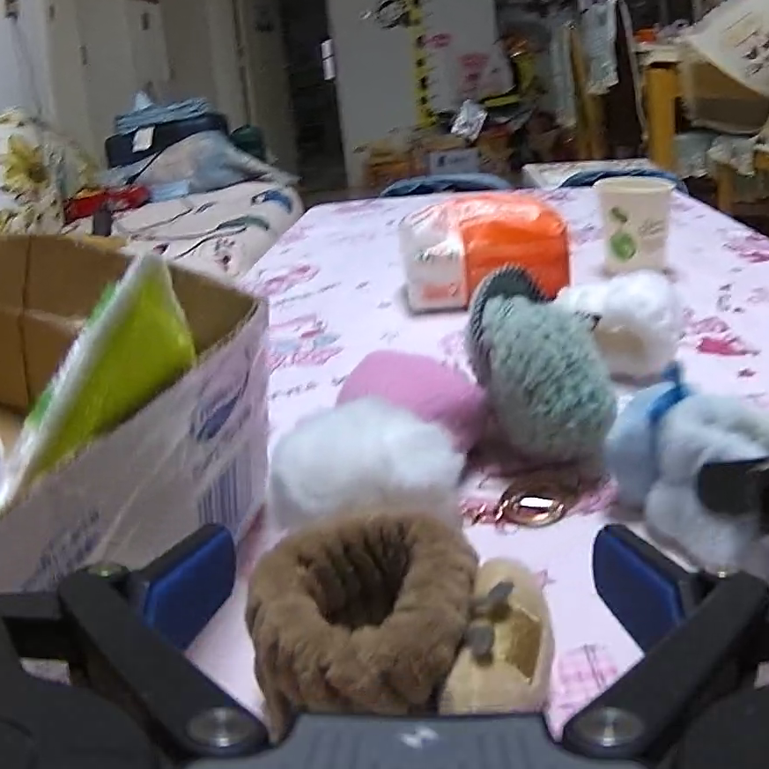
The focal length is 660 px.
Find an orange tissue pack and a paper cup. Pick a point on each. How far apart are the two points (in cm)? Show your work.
Orange tissue pack: pixel (457, 240), depth: about 44.0 cm
Paper cup: pixel (633, 205), depth: about 46.8 cm
Difference in the image plane: about 14.2 cm
Depth difference = 46.8 - 44.0 = 2.8 cm
Straight-line distance = sqrt(difference in the image plane^2 + depth difference^2) = sqrt(14.2^2 + 2.8^2) = 14.5 cm
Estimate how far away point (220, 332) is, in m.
0.224
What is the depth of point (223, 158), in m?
1.584
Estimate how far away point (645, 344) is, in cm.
33.2
